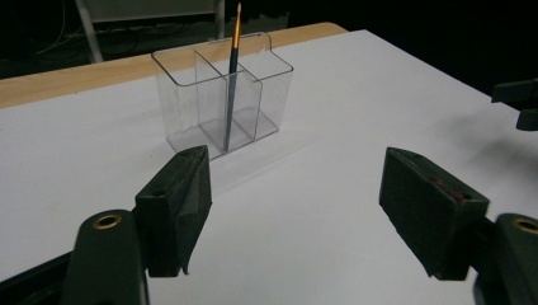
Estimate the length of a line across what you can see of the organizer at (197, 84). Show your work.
Real span: about 11.3 cm
Opposite edges: (218, 41), (237, 147)
Span in the image = sqrt((237 - 218)^2 + (147 - 41)^2) = 108 px
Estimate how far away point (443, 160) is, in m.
0.357
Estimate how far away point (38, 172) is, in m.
0.256
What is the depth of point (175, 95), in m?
0.227
